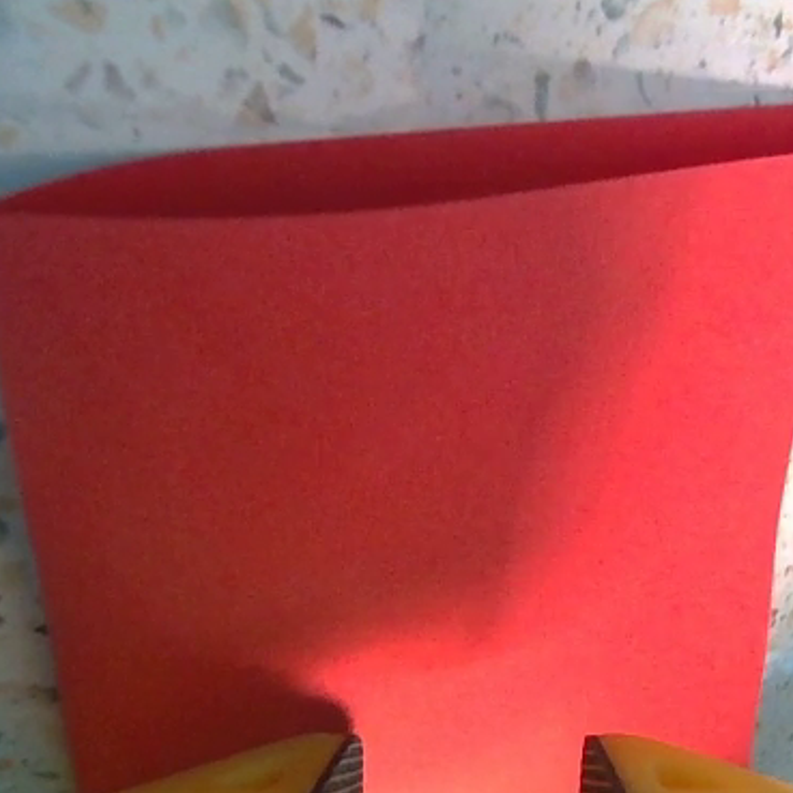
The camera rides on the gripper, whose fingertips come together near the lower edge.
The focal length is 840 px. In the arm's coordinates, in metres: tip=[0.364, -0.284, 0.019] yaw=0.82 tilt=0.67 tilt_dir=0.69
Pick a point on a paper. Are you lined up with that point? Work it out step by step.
Paper: at (411, 424)
Spot straight below the gripper: (433, 738)
Error right in the picture ≈ -0.001 m
Error up in the picture ≈ 0.042 m
Picture right, in the arm's axes = (cos(yaw), sin(yaw)) = (cos(0.82), sin(0.82)) = (0.682, 0.731)
Picture up, in the arm's axes = (-sin(yaw), cos(yaw)) = (-0.731, 0.682)
Move = error right × picture right + error up × picture up = -0.001 × (0.682, 0.731) + 0.042 × (-0.731, 0.682) = (-0.031, 0.028) m
New position = tip + move = (0.364, -0.284) + (-0.031, 0.028) = (0.333, -0.256) m
Length of the move = √((-0.031)² + 0.028²) = 0.042 m
Lined up (within 0.02 m)? 0.042 ≥ 0.02, so no
